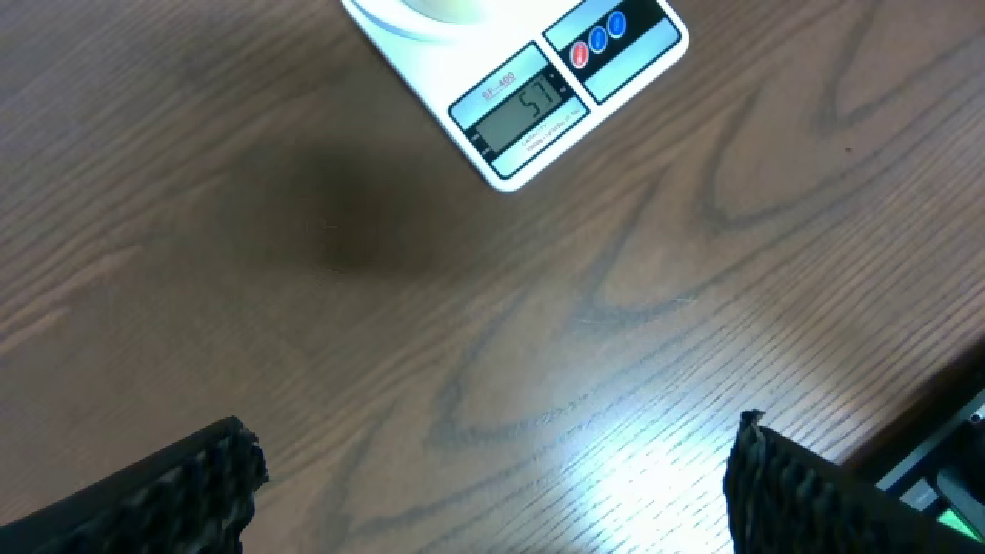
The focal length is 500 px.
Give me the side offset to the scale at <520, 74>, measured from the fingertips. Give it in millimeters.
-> 15mm right
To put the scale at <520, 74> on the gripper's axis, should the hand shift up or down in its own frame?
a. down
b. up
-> b.
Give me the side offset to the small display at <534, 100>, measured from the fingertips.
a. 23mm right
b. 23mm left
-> a.
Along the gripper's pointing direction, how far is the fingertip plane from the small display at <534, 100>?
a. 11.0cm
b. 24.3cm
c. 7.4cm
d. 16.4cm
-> b.
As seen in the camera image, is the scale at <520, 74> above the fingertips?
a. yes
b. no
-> a.
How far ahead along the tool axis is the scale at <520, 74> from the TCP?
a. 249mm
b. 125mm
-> a.
